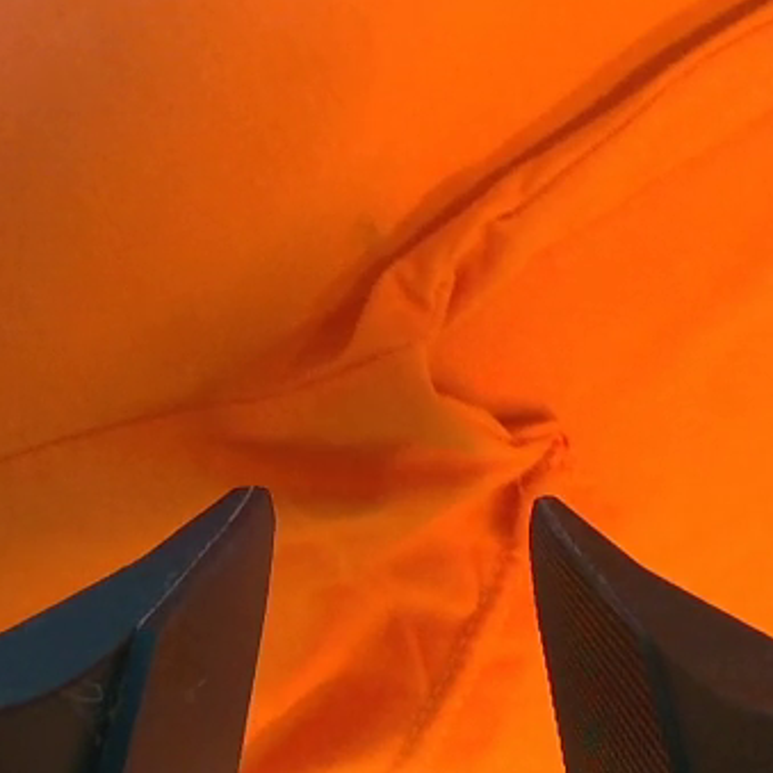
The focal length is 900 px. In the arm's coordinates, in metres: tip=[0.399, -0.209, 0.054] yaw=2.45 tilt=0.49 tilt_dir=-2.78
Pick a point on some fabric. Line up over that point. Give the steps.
Fabric: pixel (411, 190)
Spot straight below the gripper: (357, 431)
Offset right in the picture ≈ 0.012 m
Offset up in the picture ≈ 0.045 m
Picture right, in the arm's axes = (cos(yaw), sin(yaw)) = (cos(2.45), sin(2.45)) = (-0.770, 0.638)
Picture up, in the arm's axes = (-sin(yaw), cos(yaw)) = (-0.638, -0.770)
Move = offset right × picture right + offset up × picture up = 0.012 × (-0.770, 0.638) + 0.045 × (-0.638, -0.770) = (-0.038, -0.027) m
Goal = tip + move = (0.399, -0.209) + (-0.038, -0.027) = (0.361, -0.236) m
Length of the move = √((-0.038)² + (-0.027)²) = 0.047 m
Lined up to begin with (within 0.02 m)? 0.047 ≥ 0.02, so no
